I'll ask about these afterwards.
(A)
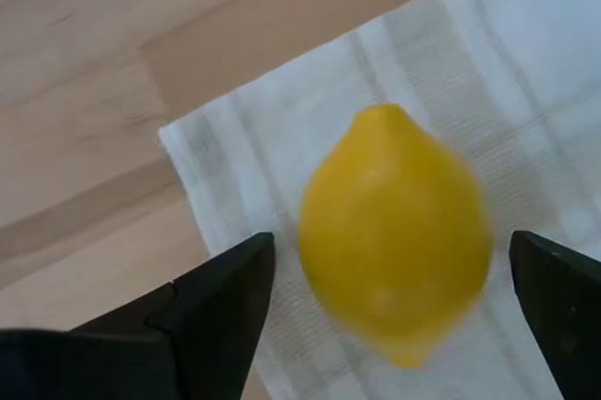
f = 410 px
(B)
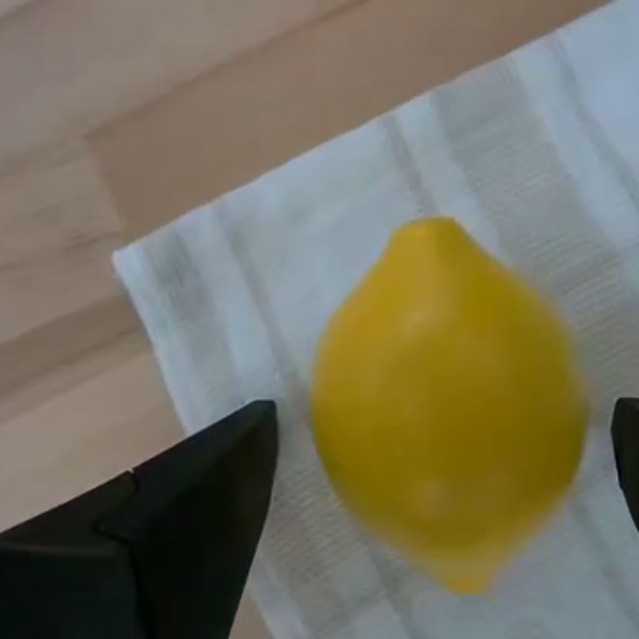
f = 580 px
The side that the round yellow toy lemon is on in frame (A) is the right.
